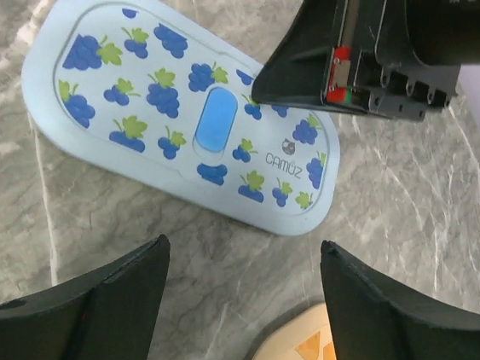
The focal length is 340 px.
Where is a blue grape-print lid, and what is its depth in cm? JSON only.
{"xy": [191, 119], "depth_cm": 18.7}
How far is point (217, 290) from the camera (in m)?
0.19
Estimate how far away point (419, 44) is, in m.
0.12
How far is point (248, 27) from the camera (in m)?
0.23
